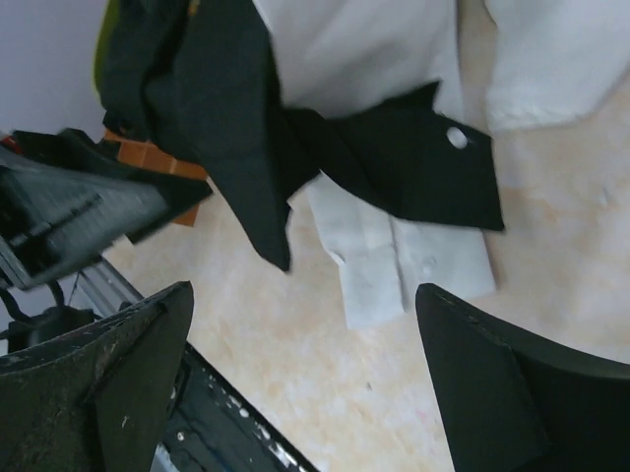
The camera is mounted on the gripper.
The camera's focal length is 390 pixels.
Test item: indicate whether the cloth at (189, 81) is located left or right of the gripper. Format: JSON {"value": "left"}
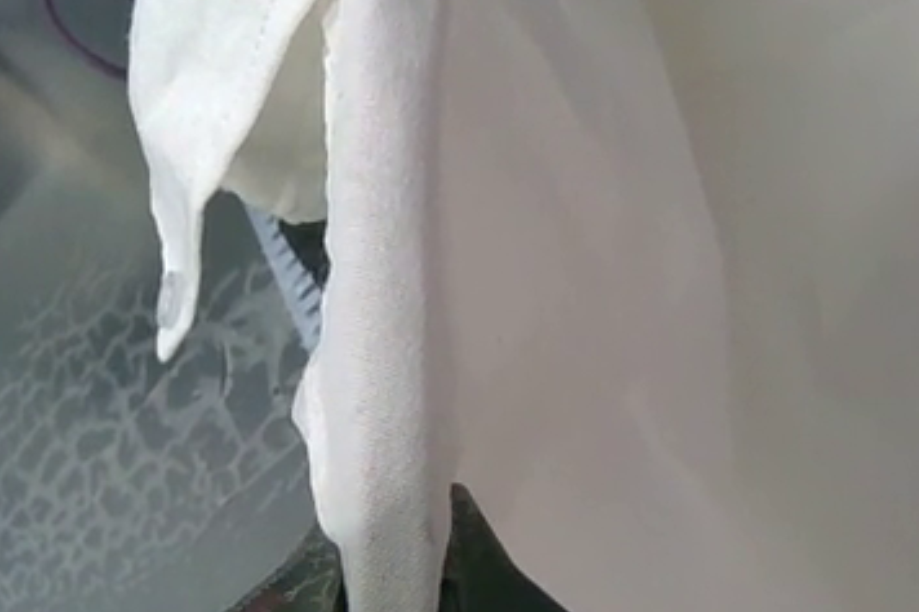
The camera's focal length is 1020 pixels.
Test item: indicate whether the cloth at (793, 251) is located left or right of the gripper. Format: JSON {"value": "right"}
